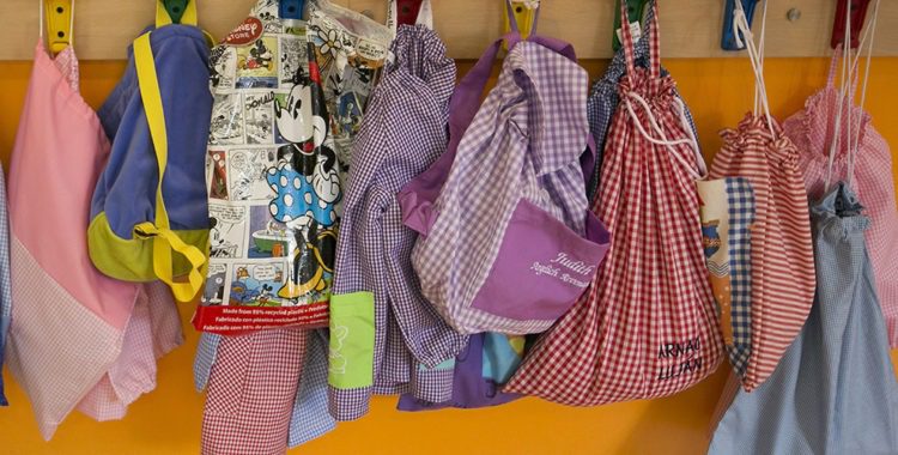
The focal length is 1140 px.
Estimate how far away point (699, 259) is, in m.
1.240
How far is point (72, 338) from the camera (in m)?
1.208
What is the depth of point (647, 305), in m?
1.223
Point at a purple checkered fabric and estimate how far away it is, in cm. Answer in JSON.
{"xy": [384, 230], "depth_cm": 119.0}
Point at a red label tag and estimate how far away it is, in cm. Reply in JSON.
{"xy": [259, 317], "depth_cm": 118.5}
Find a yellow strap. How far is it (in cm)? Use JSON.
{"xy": [161, 159], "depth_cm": 119.0}
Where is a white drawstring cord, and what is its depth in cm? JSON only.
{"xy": [663, 135], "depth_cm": 121.9}
